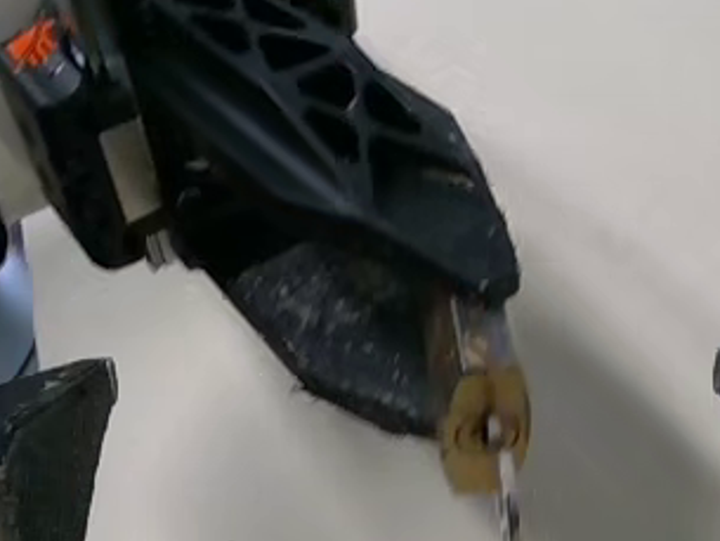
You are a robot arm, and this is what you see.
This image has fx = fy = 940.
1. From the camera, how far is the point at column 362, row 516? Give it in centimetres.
Approximately 21.6 centimetres.
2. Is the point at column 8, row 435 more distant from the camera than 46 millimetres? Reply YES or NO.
YES.
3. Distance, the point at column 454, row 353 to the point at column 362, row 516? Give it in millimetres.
Approximately 111 millimetres.
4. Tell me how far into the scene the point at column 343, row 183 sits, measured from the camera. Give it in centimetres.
Approximately 11.9 centimetres.
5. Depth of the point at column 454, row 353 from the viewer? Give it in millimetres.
Approximately 116 millimetres.
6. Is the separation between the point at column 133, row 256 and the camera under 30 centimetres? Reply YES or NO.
YES.
